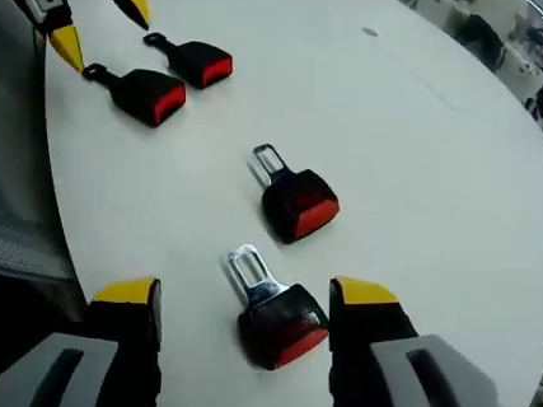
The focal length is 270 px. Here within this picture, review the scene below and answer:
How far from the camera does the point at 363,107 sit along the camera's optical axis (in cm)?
33.5

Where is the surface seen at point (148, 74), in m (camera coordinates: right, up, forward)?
(-0.125, 0.131, 0.232)

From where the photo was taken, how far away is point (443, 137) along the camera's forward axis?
1.175 feet

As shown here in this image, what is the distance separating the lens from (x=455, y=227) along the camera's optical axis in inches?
10.63

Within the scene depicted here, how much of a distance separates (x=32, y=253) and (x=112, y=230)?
0.071 m

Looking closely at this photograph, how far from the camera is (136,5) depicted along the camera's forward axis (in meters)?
0.180

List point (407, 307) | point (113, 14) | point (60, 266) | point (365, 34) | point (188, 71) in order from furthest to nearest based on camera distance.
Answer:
point (365, 34) → point (113, 14) → point (188, 71) → point (407, 307) → point (60, 266)

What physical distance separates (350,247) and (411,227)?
0.269 feet

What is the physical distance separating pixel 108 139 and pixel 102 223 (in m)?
0.089

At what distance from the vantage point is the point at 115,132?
22.3 cm

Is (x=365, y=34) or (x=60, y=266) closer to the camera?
(x=60, y=266)

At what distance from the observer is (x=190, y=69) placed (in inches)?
10.26

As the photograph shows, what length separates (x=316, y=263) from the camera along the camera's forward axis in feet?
0.689

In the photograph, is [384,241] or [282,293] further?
[384,241]

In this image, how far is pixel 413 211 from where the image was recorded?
0.862 feet

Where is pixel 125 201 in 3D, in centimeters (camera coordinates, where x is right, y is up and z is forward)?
(-11.7, -0.1, 19.5)

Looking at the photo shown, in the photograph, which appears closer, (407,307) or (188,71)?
(407,307)

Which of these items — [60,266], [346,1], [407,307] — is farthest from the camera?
[346,1]

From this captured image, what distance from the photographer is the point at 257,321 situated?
0.519ft

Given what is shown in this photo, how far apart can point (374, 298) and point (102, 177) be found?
0.220 m

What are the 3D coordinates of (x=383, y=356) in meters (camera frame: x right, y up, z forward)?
(0.032, -0.042, 0.061)

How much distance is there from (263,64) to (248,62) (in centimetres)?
2.1

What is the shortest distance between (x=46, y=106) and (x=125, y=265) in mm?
222
